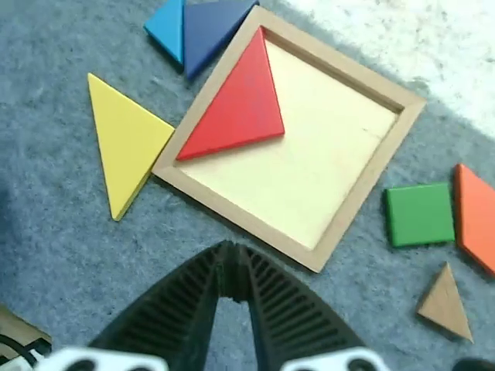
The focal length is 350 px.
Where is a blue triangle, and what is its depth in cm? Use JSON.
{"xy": [167, 31], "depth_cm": 22.3}
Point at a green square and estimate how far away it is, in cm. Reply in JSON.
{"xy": [420, 215], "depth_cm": 20.9}
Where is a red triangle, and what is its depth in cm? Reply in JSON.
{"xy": [239, 107], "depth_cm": 22.1}
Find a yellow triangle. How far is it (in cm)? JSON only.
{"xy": [124, 143], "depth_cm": 22.4}
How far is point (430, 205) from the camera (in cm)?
20.8
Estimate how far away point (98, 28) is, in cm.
23.7
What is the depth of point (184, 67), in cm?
23.1
